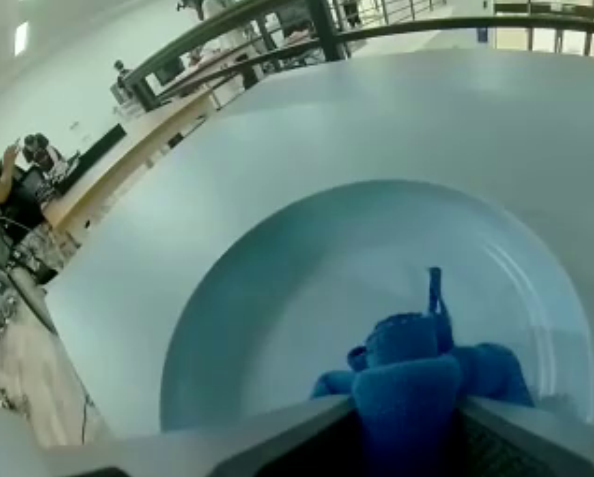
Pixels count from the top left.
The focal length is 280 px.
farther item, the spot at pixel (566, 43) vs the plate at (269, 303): the spot at pixel (566, 43)
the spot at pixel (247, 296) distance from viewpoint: 0.220 meters
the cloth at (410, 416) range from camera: 0.074 meters
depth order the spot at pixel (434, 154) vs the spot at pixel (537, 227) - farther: the spot at pixel (434, 154)
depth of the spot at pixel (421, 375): 0.077 meters
